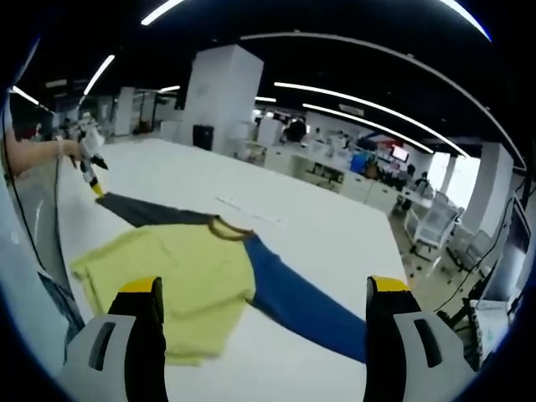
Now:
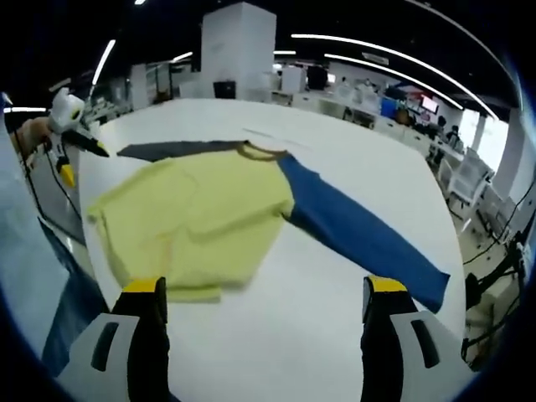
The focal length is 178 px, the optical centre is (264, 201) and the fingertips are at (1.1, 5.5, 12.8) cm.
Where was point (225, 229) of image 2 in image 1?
[198, 310]
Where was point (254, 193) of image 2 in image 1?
[222, 277]
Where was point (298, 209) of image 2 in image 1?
[259, 296]
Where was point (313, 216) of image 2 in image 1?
[273, 302]
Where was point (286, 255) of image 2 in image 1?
[249, 337]
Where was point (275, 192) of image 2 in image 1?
[240, 277]
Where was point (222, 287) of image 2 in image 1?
[198, 357]
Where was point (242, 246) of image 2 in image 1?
[213, 326]
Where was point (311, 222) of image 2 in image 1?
[270, 307]
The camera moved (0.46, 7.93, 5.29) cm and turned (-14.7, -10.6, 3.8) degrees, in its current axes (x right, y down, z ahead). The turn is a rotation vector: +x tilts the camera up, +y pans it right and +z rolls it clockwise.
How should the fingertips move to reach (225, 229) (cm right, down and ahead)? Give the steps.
Same point in image 1: (198, 310)
Lens distortion: too large to triangulate
Depth by eye: about 24.2 cm
Right of the camera = (x - centre x) * depth / focal length = (225 - 264) * 24.2 / 178 = -5.3 cm
Down from the camera = (y - centre y) * depth / focal length = (229 - 201) * 24.2 / 178 = 3.8 cm
Offset = (right, down, depth) - fingertips = (-5.3, 3.8, 24.2) - (1.1, 5.5, 12.8) = (-6.4, -1.7, 11.4) cm
Between the fingers? no
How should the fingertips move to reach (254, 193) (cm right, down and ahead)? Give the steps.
Same point in image 1: (222, 277)
Lens distortion: too large to triangulate
Depth by eye: about 30.6 cm
Right of the camera = (x - centre x) * depth / focal length = (254 - 264) * 30.6 / 178 = -1.7 cm
Down from the camera = (y - centre y) * depth / focal length = (193 - 201) * 30.6 / 178 = -1.4 cm
Offset = (right, down, depth) - fingertips = (-1.7, -1.4, 30.6) - (1.1, 5.5, 12.8) = (-2.8, -6.9, 17.8) cm
Between the fingers? no
